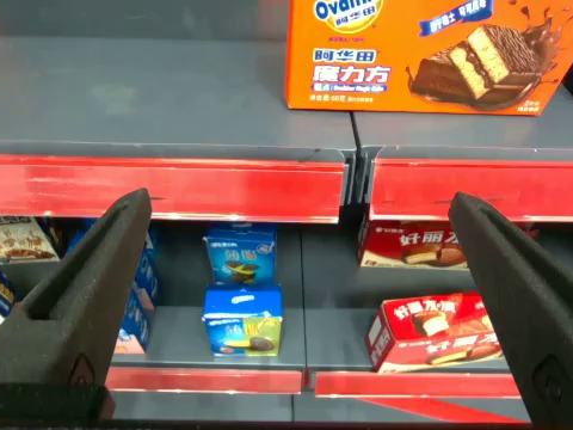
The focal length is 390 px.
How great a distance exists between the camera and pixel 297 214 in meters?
0.265

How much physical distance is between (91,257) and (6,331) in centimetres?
2.4

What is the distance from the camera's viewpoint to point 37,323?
72mm

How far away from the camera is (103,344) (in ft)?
0.283

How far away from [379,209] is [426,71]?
92mm

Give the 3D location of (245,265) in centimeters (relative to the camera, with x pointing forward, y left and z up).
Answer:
(58.5, 6.2, -7.5)

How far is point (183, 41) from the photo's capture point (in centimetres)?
32.8

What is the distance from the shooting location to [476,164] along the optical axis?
24.8 centimetres

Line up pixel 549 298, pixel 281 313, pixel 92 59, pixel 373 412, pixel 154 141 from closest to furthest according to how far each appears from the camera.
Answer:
pixel 549 298
pixel 154 141
pixel 92 59
pixel 281 313
pixel 373 412

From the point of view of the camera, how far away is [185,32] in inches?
13.26

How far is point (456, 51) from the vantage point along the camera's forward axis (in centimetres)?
24.0

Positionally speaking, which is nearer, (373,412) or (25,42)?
(25,42)

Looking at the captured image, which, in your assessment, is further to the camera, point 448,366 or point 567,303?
point 448,366

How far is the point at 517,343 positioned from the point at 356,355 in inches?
20.19

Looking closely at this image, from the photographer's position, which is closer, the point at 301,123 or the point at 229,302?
the point at 301,123

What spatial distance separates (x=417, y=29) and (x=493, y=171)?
0.325 ft

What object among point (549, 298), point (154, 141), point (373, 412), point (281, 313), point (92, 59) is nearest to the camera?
point (549, 298)

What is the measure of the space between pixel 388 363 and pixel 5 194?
1.540 feet

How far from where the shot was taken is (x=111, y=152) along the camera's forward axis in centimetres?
24.9

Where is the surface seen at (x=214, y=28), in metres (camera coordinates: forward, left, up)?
(0.343, 0.064, 0.165)

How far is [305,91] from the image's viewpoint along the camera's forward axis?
10.22 inches

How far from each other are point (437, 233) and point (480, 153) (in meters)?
0.372

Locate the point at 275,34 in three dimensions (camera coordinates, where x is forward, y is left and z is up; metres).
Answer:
(0.341, 0.010, 0.158)
